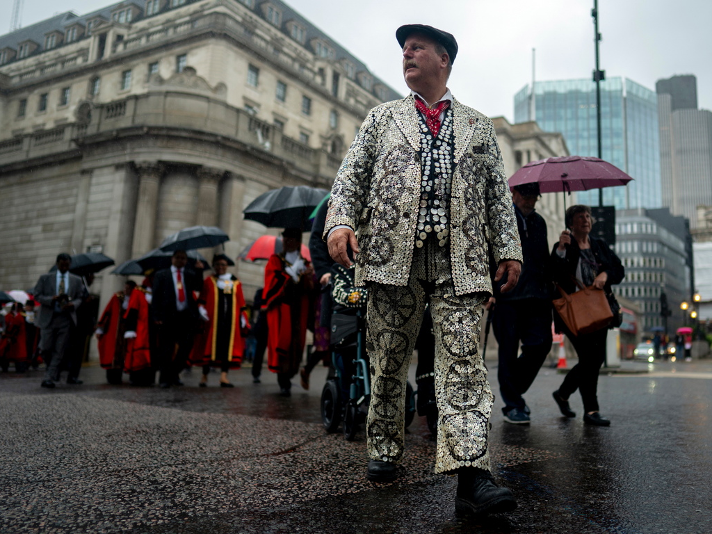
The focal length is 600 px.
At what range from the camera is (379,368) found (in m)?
2.98

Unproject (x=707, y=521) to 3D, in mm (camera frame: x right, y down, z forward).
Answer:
(1342, 970, 2302)

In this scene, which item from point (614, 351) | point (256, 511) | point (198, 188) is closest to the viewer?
point (256, 511)

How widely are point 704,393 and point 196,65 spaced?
32.6 metres

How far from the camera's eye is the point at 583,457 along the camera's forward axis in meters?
3.59

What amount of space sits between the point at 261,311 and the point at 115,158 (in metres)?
17.7

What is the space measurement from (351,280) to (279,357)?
12.6 feet

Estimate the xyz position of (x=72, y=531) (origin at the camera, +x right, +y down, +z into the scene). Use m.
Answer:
(-1.00, 0.93, 2.12)

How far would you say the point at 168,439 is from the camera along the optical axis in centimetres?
410

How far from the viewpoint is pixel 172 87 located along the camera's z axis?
24583 mm

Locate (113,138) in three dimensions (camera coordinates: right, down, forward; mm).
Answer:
(-9767, -5199, 24216)

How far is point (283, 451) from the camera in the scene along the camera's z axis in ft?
12.2

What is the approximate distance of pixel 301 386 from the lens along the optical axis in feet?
30.6

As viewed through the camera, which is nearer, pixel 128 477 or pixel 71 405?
pixel 128 477

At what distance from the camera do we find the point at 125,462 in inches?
131

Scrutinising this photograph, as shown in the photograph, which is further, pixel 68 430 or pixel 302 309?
pixel 302 309

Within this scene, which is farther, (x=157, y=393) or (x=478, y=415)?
(x=157, y=393)

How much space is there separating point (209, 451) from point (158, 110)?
22.5 m

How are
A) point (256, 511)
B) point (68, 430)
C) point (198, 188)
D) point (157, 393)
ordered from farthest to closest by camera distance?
1. point (198, 188)
2. point (157, 393)
3. point (68, 430)
4. point (256, 511)

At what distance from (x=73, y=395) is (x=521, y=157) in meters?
55.8

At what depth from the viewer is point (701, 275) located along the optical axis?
70.0 metres

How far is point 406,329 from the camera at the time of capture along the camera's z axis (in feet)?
9.66

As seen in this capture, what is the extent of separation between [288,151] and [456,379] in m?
25.8
